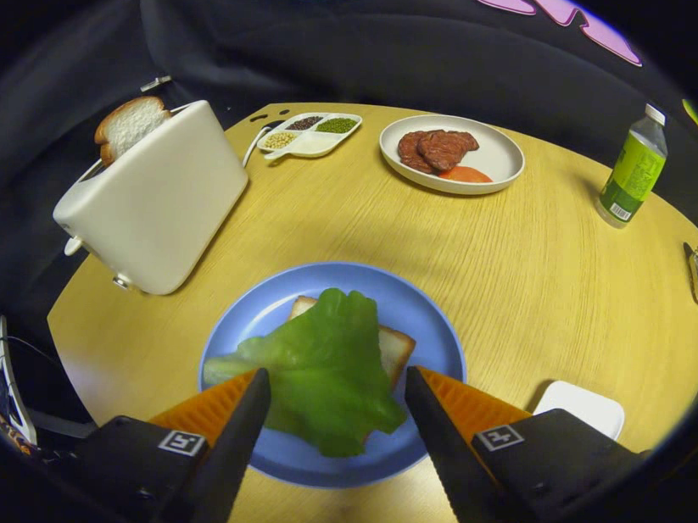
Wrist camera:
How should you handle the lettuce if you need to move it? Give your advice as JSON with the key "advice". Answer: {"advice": "Grip it gently with light pressure so the soft leaf doesn't tear or crush, and lift it slowly."}
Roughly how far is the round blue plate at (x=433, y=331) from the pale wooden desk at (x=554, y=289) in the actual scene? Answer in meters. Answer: 0.138 m.
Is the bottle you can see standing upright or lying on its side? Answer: Standing upright
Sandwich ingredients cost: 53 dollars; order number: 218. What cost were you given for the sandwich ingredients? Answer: 53 dollars
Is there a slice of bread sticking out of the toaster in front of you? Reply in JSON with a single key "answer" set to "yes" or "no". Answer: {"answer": "yes"}
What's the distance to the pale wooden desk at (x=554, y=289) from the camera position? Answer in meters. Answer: 0.212 m.
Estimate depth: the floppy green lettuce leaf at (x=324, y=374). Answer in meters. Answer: 0.148 m.
